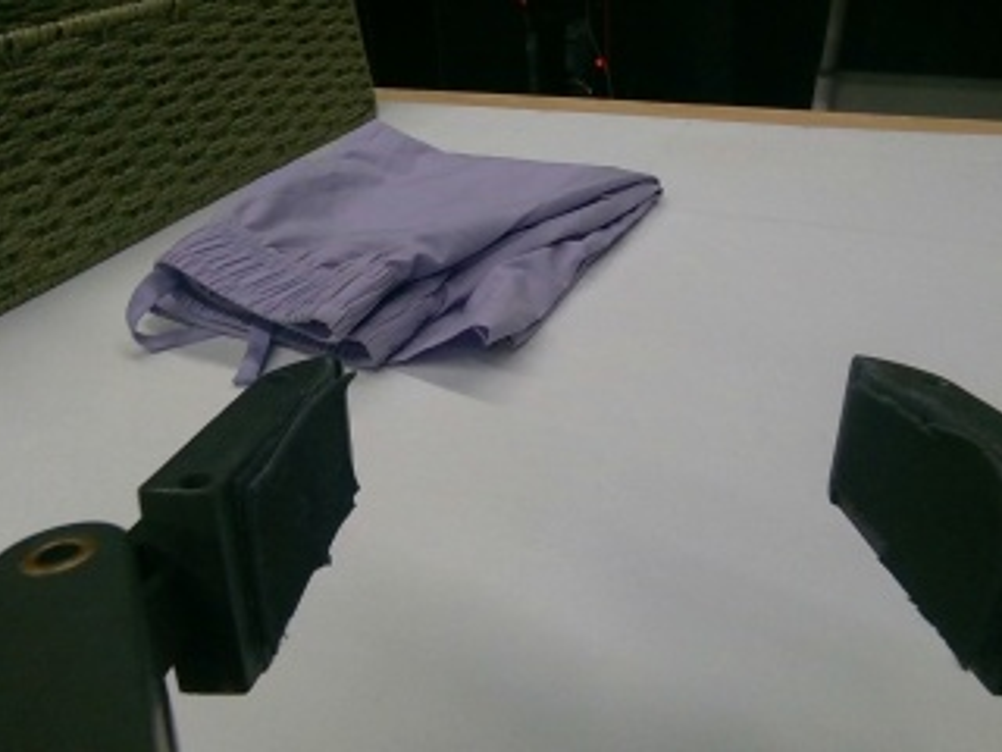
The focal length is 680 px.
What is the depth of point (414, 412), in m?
0.26
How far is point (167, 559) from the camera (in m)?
0.07
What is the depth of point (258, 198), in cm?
33.8
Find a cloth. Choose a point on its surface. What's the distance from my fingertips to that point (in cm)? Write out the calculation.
Where the fingertips would meet: pixel (591, 415), depth ≈ 11.2 cm
Cloth: pixel (402, 252), depth ≈ 28.4 cm
Ahead = object depth - fingertip depth = 28.4 - 11.2 = 17.2 cm
Right of the fingertips ≈ -6.5 cm
Down from the fingertips ≈ -5.8 cm
Distance = sqrt(ahead^2 + right^2 + down^2) = sqrt(17.2^2 + (-6.5)^2 + (-5.8)^2) = 19.3 cm
